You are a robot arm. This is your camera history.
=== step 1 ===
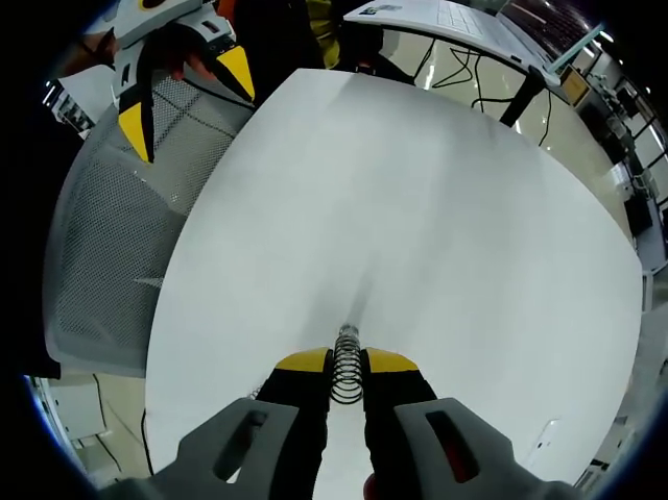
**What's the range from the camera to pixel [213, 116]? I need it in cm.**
22.5

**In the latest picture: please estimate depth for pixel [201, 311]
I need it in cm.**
19.4

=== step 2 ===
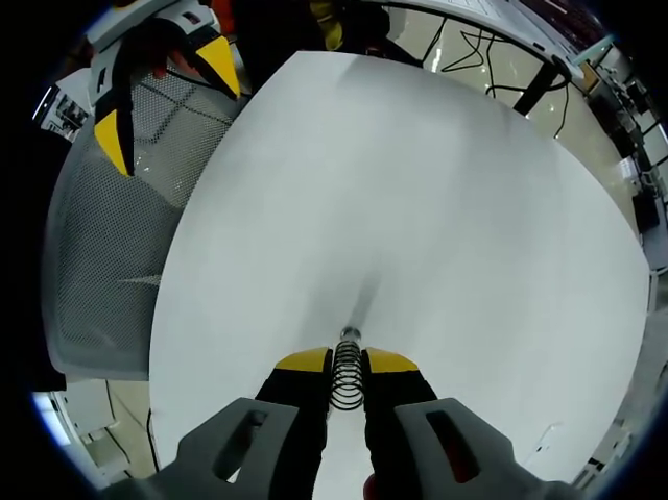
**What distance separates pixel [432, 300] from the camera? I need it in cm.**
17.8

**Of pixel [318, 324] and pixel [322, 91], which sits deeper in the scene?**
pixel [322, 91]

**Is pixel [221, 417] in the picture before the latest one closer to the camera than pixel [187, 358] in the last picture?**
yes

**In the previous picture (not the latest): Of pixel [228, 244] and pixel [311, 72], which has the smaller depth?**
pixel [228, 244]

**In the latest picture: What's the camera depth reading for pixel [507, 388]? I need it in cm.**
15.5

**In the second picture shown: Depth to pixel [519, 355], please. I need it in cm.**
16.1

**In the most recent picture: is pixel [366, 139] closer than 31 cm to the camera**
yes

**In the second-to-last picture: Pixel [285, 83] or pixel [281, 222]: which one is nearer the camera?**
pixel [281, 222]

